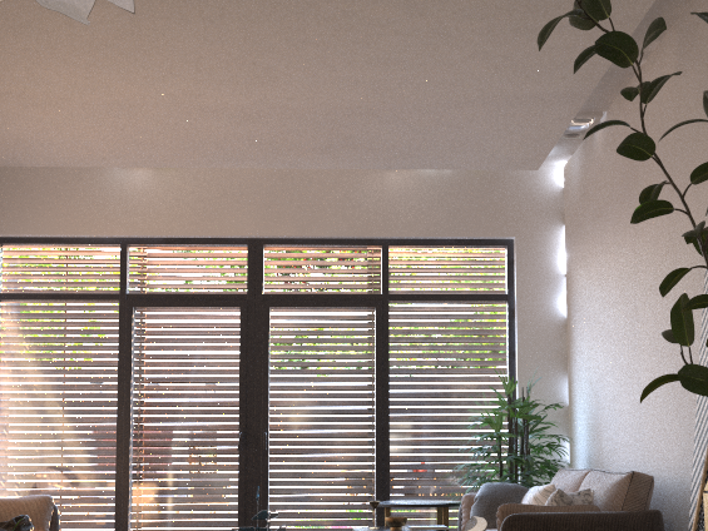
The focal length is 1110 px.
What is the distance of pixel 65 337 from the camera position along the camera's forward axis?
972 cm

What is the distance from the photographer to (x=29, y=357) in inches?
381

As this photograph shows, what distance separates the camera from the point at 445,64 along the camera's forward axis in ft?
22.8

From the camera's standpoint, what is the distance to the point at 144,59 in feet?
22.7

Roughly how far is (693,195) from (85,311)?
560 centimetres

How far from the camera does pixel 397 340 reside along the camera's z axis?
9743mm

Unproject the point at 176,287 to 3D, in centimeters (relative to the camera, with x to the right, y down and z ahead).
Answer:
(-156, 20, 980)

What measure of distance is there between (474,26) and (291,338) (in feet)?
13.5

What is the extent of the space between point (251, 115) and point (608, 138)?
2614 millimetres

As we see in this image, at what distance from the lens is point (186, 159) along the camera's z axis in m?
9.20

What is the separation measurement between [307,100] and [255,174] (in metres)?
2.22

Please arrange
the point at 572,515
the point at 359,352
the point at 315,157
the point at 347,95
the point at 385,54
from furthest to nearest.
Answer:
the point at 359,352 > the point at 315,157 > the point at 347,95 > the point at 385,54 > the point at 572,515

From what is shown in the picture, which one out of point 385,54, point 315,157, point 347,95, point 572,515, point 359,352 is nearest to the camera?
point 572,515

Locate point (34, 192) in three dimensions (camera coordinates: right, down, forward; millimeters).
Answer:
(-2758, -626, 9754)

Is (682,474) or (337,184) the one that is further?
(337,184)

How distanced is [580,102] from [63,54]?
3.41 m

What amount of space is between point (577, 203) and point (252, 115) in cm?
292

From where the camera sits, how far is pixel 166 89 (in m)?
7.47

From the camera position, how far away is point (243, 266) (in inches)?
388

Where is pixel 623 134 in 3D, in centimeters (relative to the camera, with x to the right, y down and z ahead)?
(188, -91, 776)

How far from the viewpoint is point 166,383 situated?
9661mm

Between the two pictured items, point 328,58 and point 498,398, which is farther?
point 498,398

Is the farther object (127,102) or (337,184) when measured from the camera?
(337,184)
